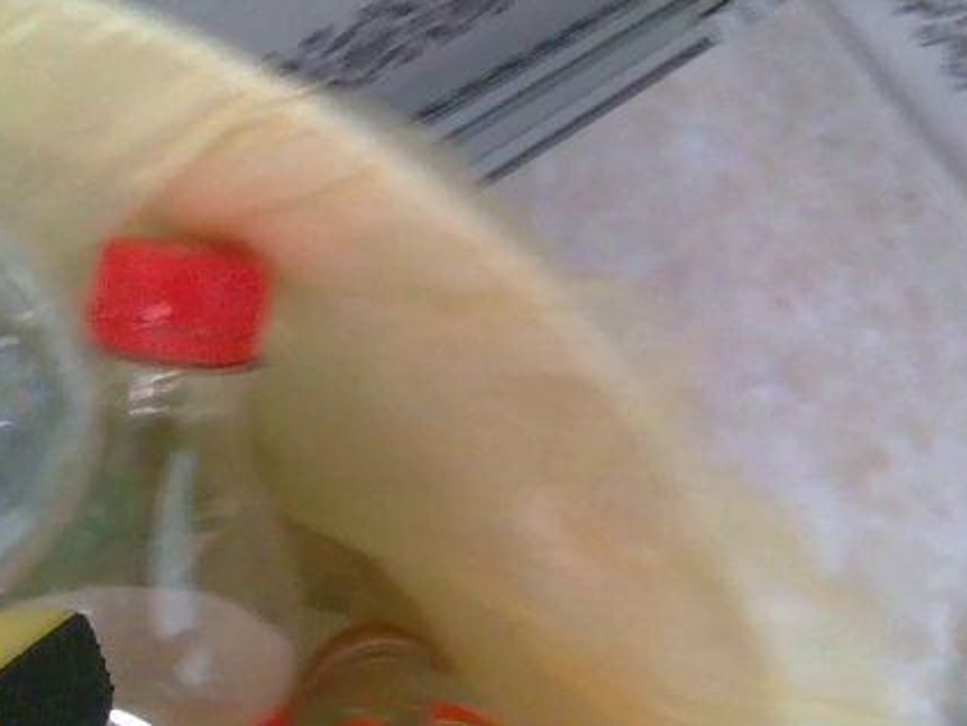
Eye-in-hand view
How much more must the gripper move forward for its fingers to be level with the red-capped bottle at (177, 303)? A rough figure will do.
0.07 m
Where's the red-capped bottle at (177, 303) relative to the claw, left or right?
left
